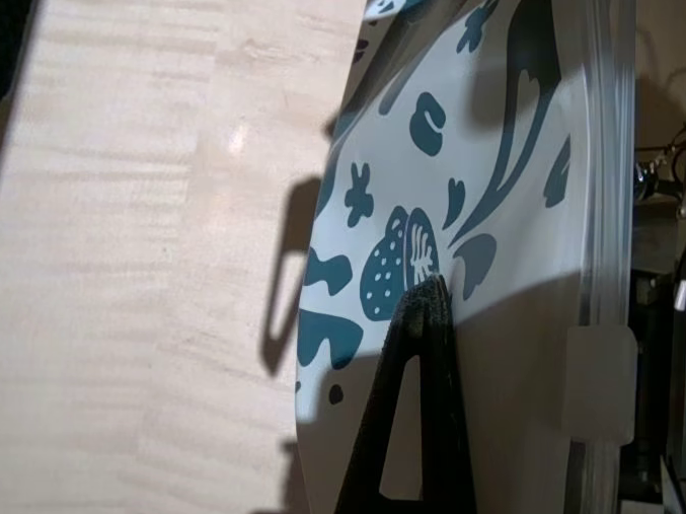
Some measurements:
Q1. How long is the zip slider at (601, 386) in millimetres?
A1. 13

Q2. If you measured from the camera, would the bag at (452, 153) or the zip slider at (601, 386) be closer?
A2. zip slider

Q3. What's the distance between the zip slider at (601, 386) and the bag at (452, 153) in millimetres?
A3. 66

